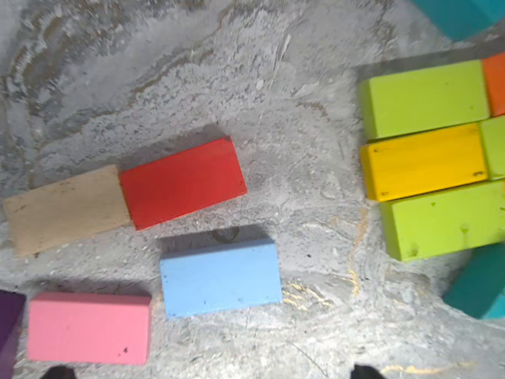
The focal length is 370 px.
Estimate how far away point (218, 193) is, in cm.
19.2
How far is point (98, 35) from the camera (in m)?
0.204
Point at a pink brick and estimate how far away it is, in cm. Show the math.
Position in the image: (83, 326)
Edges: (28, 326), (149, 331)
Apparent size = √((149 - 28)² + (331 - 326)²) = 121 px
Real size ≈ 6.1 cm
Depth = focal length · real size / apparent size = 370 · 6.1 / 121 = 18.7 cm
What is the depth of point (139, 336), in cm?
19.0
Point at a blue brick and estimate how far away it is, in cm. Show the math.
Position in the image: (231, 275)
Edges: (163, 287), (279, 269)
Apparent size = √((279 - 163)² + (287 - 269)²) = 117 px
Real size ≈ 6.0 cm
Depth = focal length · real size / apparent size = 370 · 6.0 / 117 = 19.0 cm
